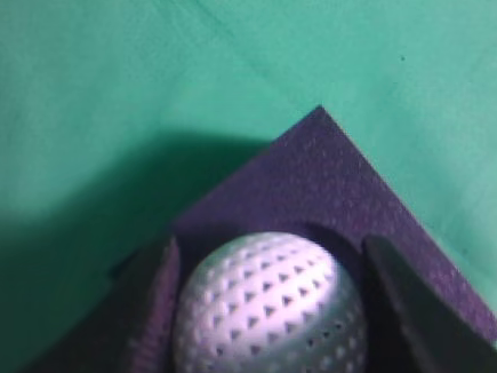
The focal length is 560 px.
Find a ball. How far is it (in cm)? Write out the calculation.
Location: (272, 326)
Edge pixels: (176, 322), (365, 322)
Span in pixels = 365 - 176 = 189 px
Real span: about 3.4 cm
Depth = focal length * real span / span in pixels = 560 * 3.4 / 189 = 10.1 cm
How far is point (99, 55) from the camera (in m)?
0.28
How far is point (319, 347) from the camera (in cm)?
9.9
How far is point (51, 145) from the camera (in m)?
0.27
